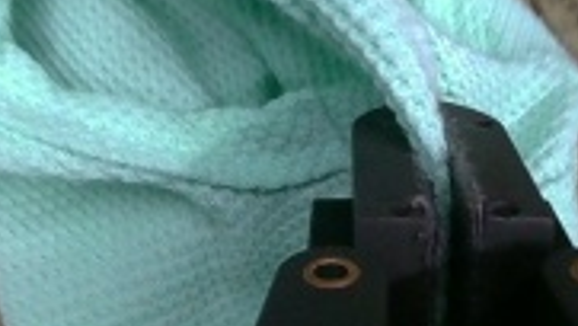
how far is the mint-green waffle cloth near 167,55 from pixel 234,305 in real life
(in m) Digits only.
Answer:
0.042
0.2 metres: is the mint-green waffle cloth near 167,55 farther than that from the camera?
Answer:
Nope.
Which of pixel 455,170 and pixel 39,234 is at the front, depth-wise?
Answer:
pixel 455,170
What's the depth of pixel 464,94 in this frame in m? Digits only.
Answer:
0.113
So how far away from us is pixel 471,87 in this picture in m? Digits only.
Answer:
0.114
